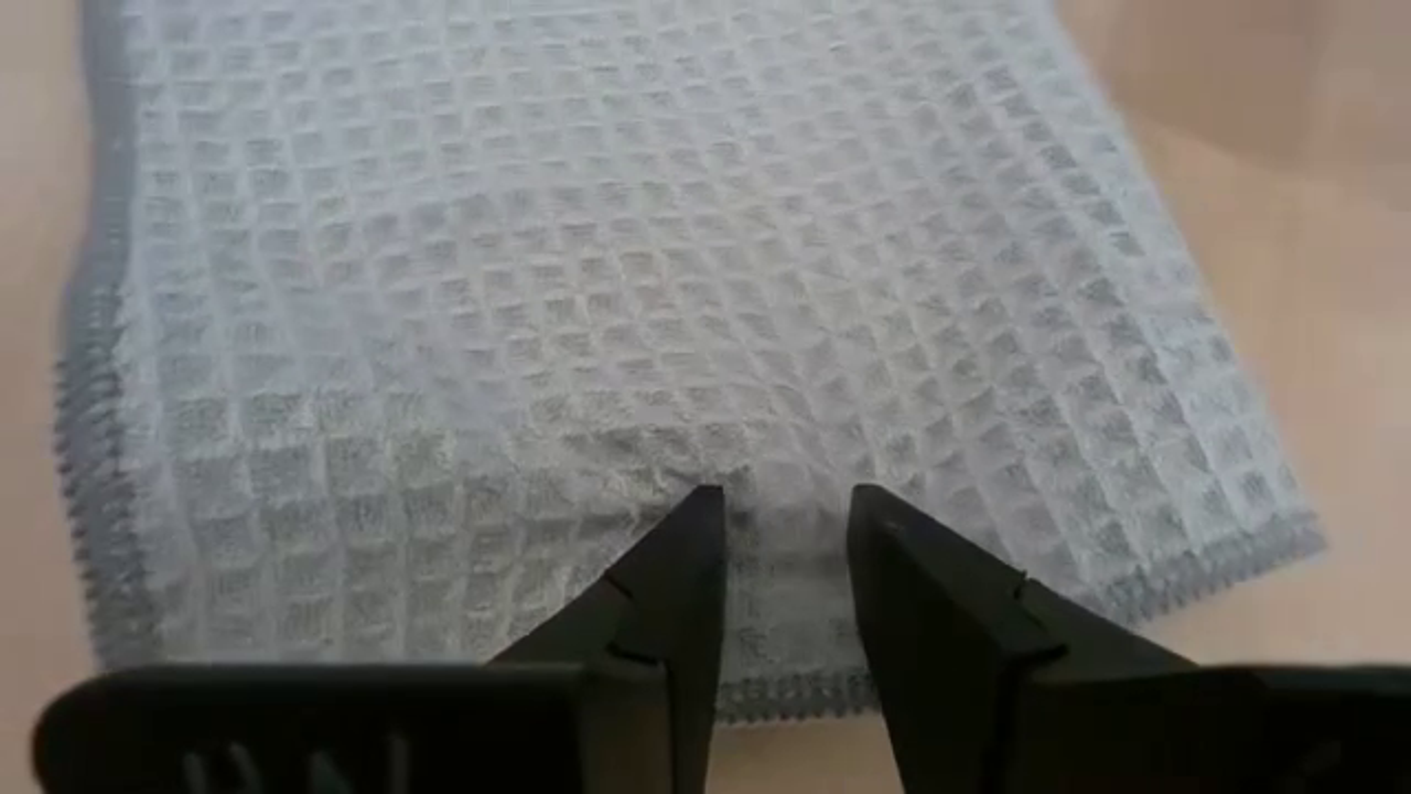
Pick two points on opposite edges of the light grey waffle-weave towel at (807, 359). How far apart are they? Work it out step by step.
Actual span: about 19.2 cm
Opposite edges: (67, 359), (1233, 359)
Span in pixels = 1233 - 67 = 1166 px
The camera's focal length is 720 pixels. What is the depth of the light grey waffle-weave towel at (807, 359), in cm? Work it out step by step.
Depth = focal length * actual span / span in pixels = 720 * 19.2 / 1166 = 11.9 cm
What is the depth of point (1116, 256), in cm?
12.8
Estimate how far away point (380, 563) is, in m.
0.10
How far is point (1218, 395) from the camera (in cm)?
12.3
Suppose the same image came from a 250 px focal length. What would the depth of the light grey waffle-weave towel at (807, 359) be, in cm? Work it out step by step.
Depth = focal length * actual span / span in pixels = 250 * 19.2 / 1166 = 4.1 cm
